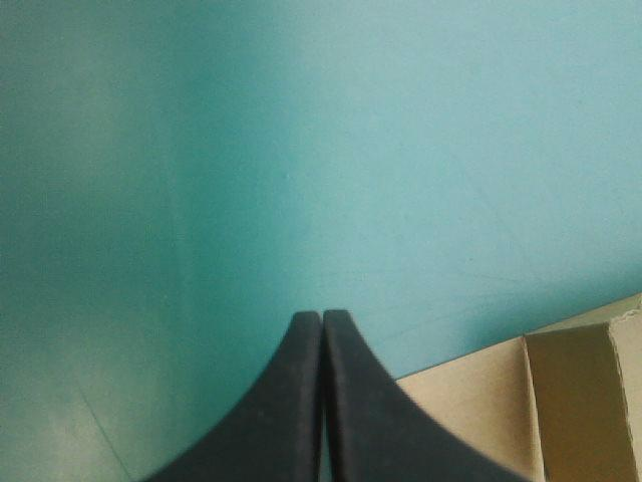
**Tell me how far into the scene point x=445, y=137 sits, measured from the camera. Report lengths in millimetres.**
Close to 348 mm.

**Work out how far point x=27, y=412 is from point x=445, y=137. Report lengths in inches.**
Somewhere around 12.1 in.

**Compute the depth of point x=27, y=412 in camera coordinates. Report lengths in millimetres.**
Approximately 280 mm.

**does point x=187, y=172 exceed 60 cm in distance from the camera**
No.

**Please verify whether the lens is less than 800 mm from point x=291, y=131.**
Yes.

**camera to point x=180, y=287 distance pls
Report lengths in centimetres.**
About 30.4 cm from the camera.

